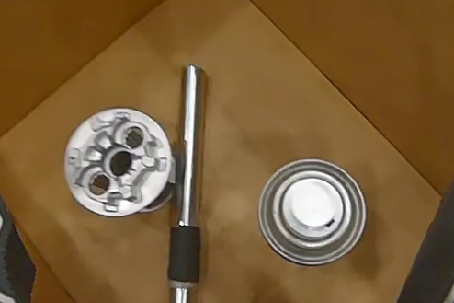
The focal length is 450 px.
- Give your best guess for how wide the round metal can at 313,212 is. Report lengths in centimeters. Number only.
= 6.4
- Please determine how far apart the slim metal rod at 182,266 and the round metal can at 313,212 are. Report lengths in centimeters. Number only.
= 8.3
